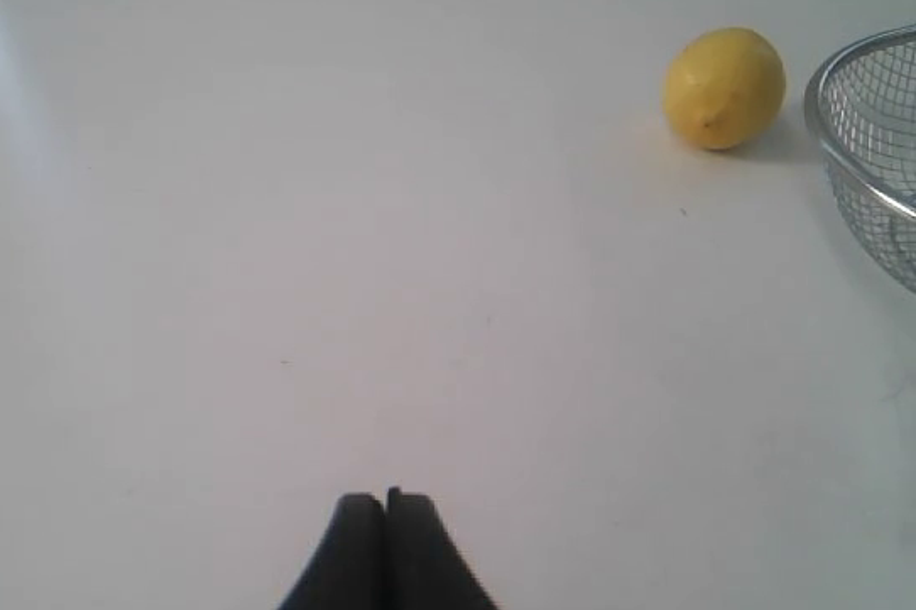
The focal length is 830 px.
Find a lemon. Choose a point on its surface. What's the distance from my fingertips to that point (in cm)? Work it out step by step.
Where the fingertips would meet: at (384, 554), depth ≈ 12.0 cm
Lemon: at (725, 87), depth ≈ 37.0 cm
Ahead = object depth - fingertip depth = 37.0 - 12.0 = 25.0 cm
Right of the fingertips ≈ 15.4 cm
Down from the fingertips ≈ -14.0 cm
Total distance = sqrt(ahead^2 + right^2 + down^2) = sqrt(25.0^2 + 15.4^2 + (-14.0)^2) = 32.5 cm
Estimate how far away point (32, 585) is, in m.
0.248
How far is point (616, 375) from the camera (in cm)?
30.5
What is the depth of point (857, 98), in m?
0.369
